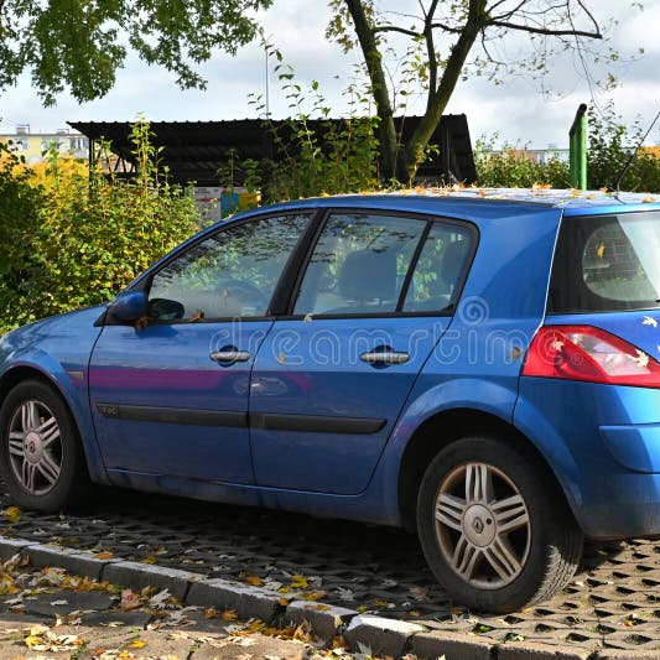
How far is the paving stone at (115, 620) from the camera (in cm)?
519.5
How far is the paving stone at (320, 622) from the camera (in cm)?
491.8
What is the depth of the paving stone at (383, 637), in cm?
471.5
